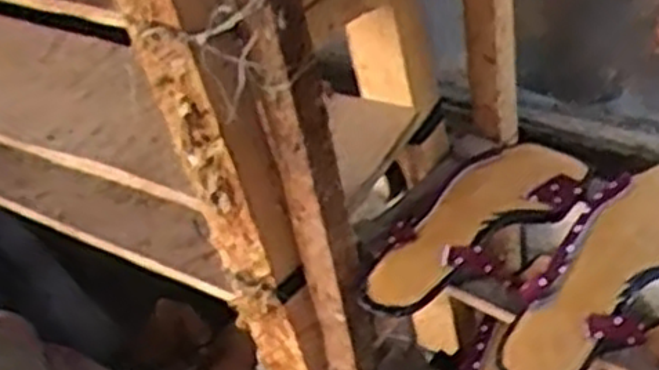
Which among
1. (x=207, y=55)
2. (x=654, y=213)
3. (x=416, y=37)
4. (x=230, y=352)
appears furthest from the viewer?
(x=230, y=352)

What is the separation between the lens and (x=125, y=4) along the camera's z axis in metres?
0.606

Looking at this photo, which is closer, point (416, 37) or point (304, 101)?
point (304, 101)

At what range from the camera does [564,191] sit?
0.732m

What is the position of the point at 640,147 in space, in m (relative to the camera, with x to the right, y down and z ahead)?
(0.273, -0.034, 0.796)

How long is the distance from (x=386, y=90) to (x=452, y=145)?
0.330 feet

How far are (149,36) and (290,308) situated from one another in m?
0.248

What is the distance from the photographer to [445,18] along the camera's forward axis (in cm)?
91.5

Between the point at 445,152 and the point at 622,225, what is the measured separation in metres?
0.226

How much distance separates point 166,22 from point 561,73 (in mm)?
408

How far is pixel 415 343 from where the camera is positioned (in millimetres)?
1010

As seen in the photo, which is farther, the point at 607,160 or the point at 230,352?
the point at 230,352

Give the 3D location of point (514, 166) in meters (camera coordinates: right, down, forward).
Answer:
(0.153, -0.016, 0.760)

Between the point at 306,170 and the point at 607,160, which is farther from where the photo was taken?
the point at 607,160

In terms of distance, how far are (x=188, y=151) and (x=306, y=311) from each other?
16.2 cm

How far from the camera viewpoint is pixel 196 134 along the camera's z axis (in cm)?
65.0

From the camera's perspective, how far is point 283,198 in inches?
26.51

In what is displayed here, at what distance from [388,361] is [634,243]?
29.7 cm

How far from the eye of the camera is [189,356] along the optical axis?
129.6 centimetres

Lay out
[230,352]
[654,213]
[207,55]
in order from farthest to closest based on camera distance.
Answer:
[230,352], [654,213], [207,55]

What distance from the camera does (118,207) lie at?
110.8 centimetres

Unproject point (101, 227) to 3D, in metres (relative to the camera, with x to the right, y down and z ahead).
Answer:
(-0.255, 0.049, 1.109)

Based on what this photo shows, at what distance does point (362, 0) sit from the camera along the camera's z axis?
2.363ft
